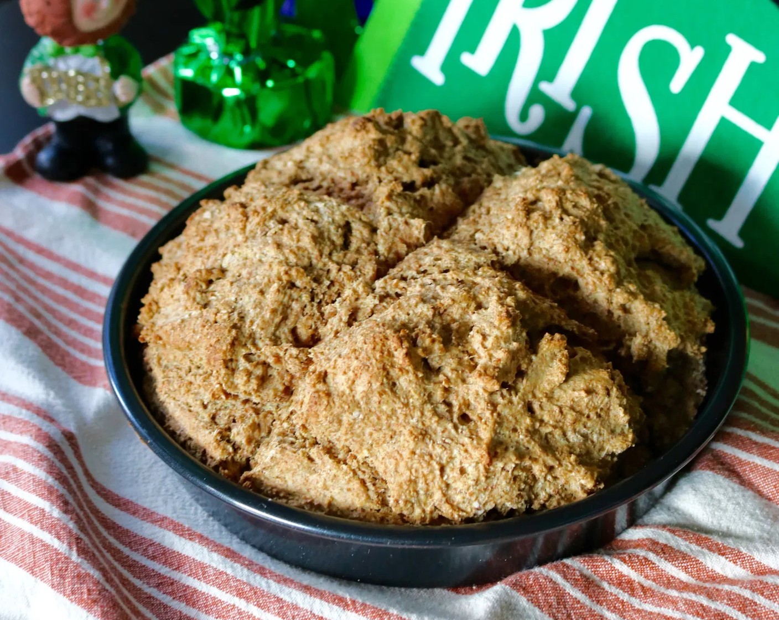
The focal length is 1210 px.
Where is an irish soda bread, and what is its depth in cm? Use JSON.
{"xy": [422, 324], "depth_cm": 41.4}
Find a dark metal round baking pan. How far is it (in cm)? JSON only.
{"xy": [425, 544], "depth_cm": 39.4}
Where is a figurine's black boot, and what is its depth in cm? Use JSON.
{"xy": [119, 150], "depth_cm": 60.7}
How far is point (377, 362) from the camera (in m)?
0.407
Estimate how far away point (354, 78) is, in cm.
65.0
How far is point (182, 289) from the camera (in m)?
0.451
